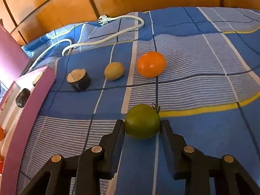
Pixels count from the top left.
(1) 1.7 inches wide hole, the green fruit at (142,121) pass or not
A: Yes
B: No
Solution: A
